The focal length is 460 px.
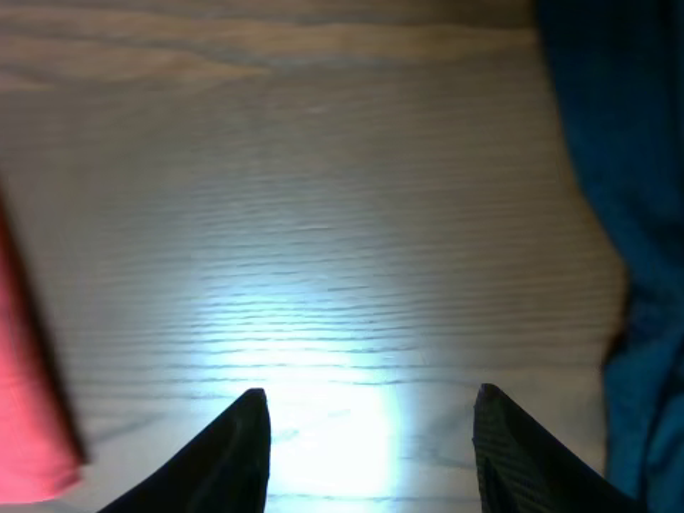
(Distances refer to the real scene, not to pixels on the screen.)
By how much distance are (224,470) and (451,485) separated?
9.60 inches

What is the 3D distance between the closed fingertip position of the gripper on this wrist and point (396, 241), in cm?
15.1

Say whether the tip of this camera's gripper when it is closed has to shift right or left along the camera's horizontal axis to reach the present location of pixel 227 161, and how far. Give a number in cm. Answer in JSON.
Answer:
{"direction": "left", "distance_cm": 6.2}

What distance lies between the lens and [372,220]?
9.29 inches

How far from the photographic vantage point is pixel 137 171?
0.234 m

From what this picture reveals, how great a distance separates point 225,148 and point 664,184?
8.32 inches

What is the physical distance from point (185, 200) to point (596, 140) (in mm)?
203

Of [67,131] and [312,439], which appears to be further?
[312,439]

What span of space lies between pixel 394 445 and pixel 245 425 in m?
0.211

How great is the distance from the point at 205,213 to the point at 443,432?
7.07 inches

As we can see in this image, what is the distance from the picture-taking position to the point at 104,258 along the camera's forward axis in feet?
0.807

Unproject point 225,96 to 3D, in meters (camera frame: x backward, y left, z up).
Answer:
(-0.224, 0.055, 0.077)

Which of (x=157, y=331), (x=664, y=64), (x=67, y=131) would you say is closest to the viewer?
(x=664, y=64)

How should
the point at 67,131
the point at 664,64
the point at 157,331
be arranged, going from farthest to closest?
the point at 157,331 > the point at 67,131 > the point at 664,64

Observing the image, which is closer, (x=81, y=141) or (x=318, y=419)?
(x=81, y=141)

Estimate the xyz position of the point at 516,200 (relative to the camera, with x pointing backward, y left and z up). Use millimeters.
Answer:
(-231, -89, 29)

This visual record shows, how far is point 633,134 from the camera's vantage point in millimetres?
208

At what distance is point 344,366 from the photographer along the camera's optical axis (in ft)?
0.842

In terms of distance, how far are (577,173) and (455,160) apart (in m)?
0.060

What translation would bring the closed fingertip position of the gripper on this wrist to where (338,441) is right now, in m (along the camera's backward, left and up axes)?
(-0.173, 0.007, -0.072)

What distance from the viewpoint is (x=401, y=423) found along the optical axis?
0.866ft

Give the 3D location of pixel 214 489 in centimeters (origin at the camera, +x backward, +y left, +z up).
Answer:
(-6.5, 1.7, -3.2)

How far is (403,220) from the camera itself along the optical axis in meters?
0.235

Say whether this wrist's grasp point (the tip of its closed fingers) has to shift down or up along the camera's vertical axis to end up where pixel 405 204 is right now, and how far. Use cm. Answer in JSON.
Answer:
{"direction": "up", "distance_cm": 6.1}

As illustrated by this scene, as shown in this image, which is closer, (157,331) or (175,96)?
(175,96)

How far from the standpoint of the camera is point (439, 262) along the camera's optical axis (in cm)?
24.0

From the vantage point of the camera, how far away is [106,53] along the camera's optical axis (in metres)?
0.221
